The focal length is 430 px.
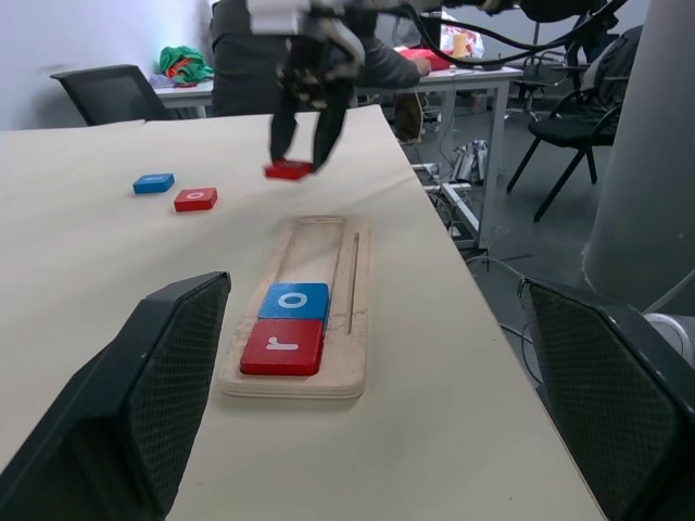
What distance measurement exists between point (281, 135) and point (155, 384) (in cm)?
31.6

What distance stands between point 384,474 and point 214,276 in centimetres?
9.4

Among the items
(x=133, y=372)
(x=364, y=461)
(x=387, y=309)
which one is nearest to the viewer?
(x=133, y=372)

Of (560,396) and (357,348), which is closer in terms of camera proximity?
(560,396)

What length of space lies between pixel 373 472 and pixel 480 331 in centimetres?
9.4

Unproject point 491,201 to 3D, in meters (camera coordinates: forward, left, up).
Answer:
(1.619, -0.548, 0.238)

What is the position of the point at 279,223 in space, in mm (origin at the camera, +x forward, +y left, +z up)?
(338, 53, 32)

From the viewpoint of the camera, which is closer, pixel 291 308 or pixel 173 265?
pixel 291 308

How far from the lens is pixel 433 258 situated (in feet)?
0.914

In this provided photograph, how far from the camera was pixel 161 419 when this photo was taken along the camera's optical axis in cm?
6.5

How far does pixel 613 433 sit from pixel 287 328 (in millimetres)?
144

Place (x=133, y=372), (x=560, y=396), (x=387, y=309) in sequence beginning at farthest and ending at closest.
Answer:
(x=387, y=309)
(x=560, y=396)
(x=133, y=372)

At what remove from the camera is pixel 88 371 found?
62 millimetres

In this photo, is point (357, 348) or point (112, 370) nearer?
point (112, 370)

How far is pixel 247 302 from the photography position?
0.246 meters

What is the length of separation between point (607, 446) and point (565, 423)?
0.043ft

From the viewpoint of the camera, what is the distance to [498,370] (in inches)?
7.37

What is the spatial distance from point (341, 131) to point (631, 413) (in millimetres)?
312

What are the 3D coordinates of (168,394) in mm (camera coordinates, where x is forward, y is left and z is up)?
(68, 28, -21)

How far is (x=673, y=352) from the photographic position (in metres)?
0.065

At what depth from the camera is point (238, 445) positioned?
161 millimetres

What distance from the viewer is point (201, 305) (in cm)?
8.4

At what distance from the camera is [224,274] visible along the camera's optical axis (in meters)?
0.108
